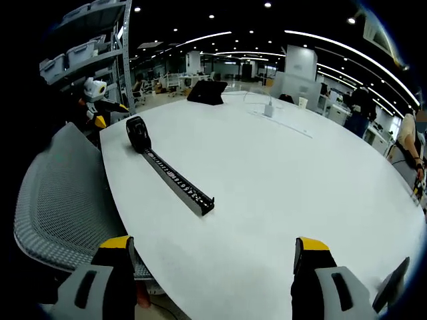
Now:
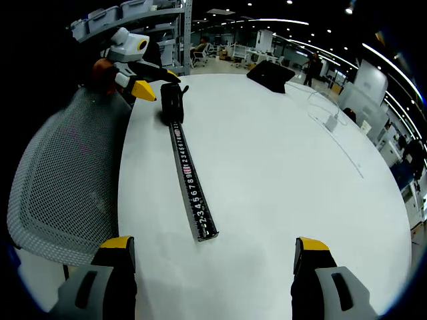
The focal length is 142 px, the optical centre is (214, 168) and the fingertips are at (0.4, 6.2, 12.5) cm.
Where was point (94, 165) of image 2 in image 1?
[88, 190]
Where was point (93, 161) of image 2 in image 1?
[86, 189]
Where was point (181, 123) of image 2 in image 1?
[150, 148]
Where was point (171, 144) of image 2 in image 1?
[148, 165]
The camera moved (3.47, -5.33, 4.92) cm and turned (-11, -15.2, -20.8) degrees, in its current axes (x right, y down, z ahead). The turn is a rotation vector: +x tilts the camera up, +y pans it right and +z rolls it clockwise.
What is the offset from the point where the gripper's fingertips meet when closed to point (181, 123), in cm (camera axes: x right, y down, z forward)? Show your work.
Match in image 1: (150, 148)
Lens distortion: too large to triangulate
Depth by eye ≈ 28.6 cm
Right of the camera ≈ -7.1 cm
Down from the camera ≈ -9.6 cm
Offset = (right, down, depth) - fingertips = (-7.1, -9.6, 28.6) - (0.4, 6.2, 12.5) = (-7.5, -15.8, 16.1) cm
Is that point where the fingertips would close? no
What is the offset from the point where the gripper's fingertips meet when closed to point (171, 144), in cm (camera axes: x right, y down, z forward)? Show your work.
Match in image 1: (148, 165)
Lens distortion: too large to triangulate
Depth by eye ≈ 24.9 cm
Right of the camera ≈ -8.0 cm
Down from the camera ≈ -4.5 cm
Offset = (right, down, depth) - fingertips = (-8.0, -4.5, 24.9) - (0.4, 6.2, 12.5) = (-8.4, -10.7, 12.4) cm
Is that point where the fingertips would close? no
